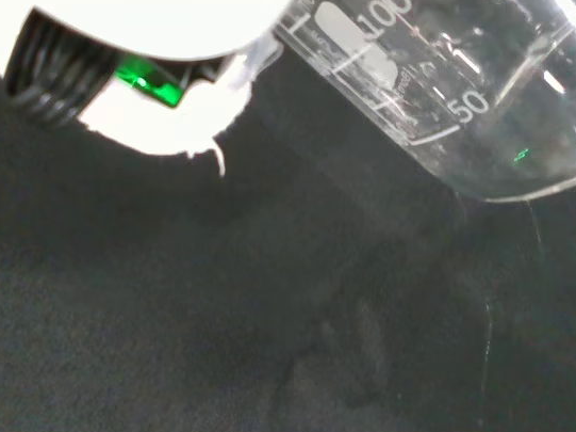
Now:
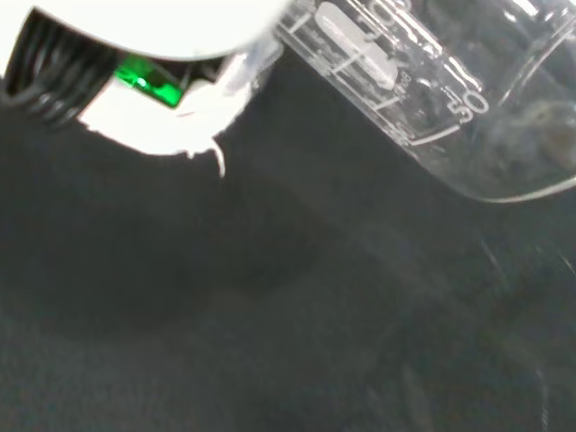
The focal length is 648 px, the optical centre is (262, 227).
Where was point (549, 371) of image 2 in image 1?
[497, 306]
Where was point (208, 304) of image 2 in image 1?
[160, 233]
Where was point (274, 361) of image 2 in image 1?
[229, 293]
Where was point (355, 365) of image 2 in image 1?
[311, 298]
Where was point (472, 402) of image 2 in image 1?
[421, 334]
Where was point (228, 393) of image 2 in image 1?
[180, 325]
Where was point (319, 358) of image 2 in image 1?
[276, 291]
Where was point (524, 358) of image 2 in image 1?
[474, 293]
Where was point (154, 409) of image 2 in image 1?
[101, 341]
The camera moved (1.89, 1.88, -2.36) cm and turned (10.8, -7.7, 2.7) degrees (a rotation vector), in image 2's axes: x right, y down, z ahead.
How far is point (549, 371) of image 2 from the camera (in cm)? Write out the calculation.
Same point in image 1: (497, 306)
Lens distortion: small
Without the rotation = (497, 306) rotated by (-10.8, 7.7, -2.7) degrees = (621, 429)
Disparity in x = 621 - 549 = 72 px
Pixels from centre = 621 - 262 = 359 px
Depth = (focal length * move right - pixels from centre * move ahead) / disparity = (648 * 1.89 - 359 * (-2.36)) / 72 = (1224.72 - (-847.24)) / 72 = 2071.96 / 72 = 28.8 cm
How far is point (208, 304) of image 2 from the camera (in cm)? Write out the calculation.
Same point in image 1: (160, 233)
Lens distortion: small
Without the rotation = (160, 233) rotated by (-10.8, 7.7, -2.7) degrees = (250, 359)
Disparity in y = 359 - 304 = 55 px
Pixels from centre = 359 - 227 = 132 px
Depth = (focal length * move down - pixels from centre * move ahead) / disparity = (648 * 1.88 - 132 * (-2.36)) / 55 = (1218.24 - (-311.52)) / 55 = 1529.76 / 55 = 27.8 cm
